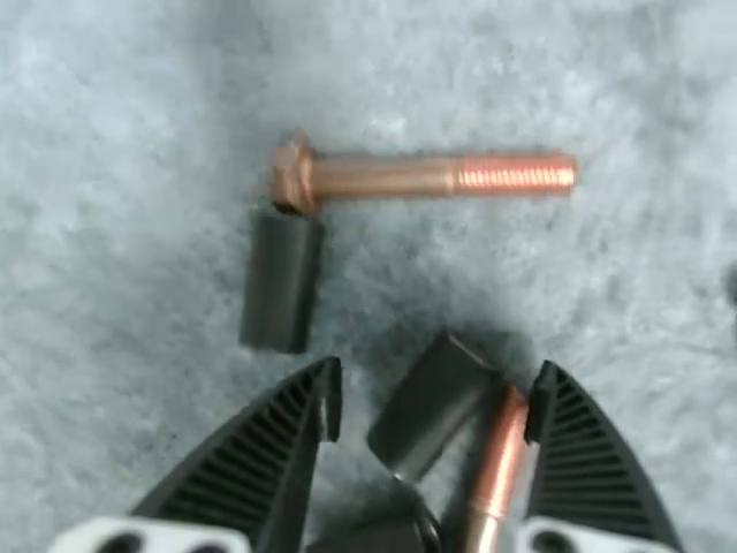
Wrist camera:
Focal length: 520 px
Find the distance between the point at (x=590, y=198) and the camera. about 4.9 inches
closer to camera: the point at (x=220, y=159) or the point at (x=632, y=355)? the point at (x=632, y=355)
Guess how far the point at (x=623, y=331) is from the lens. about 4.8 inches
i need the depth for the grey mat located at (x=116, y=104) about 6.3 inches
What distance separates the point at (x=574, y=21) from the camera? about 5.0 inches
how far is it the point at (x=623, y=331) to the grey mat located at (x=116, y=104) about 6.2 inches
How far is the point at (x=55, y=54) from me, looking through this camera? about 6.5 inches
